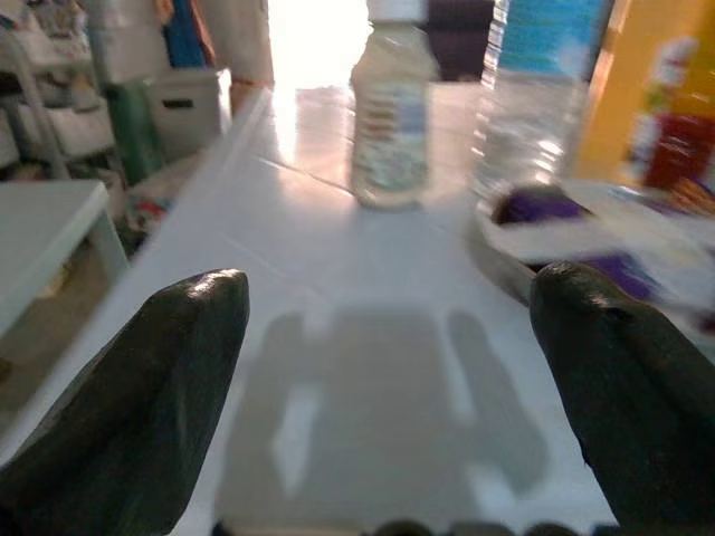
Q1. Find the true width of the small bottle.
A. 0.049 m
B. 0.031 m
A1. A

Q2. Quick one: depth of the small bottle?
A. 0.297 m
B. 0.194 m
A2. A

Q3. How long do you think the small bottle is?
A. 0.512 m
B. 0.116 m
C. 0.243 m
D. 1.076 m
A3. B

